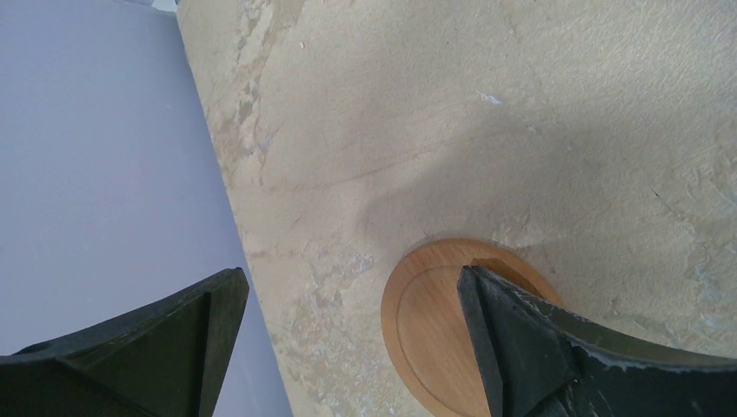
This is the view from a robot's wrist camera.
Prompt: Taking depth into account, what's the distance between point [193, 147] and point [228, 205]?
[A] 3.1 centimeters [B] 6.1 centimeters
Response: [B] 6.1 centimeters

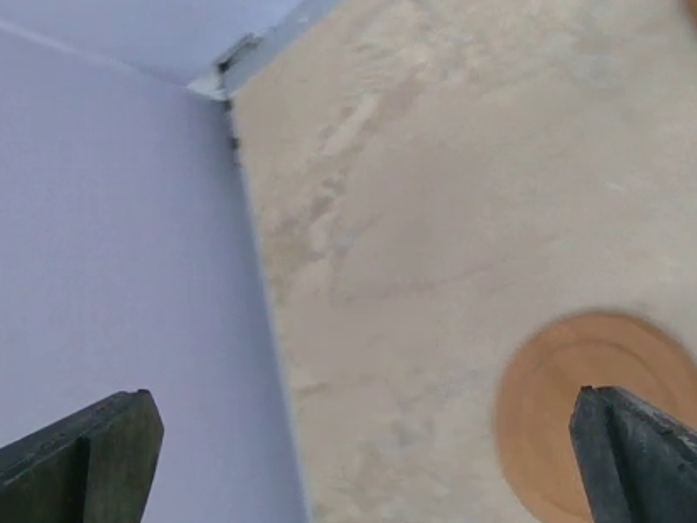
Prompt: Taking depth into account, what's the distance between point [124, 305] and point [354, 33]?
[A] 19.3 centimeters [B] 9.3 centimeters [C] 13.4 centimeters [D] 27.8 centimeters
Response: [A] 19.3 centimeters

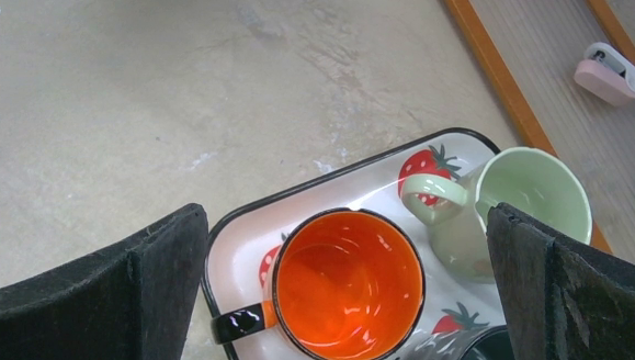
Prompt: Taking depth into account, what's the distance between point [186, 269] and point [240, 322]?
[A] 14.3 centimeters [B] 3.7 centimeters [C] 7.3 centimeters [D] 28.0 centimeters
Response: [A] 14.3 centimeters

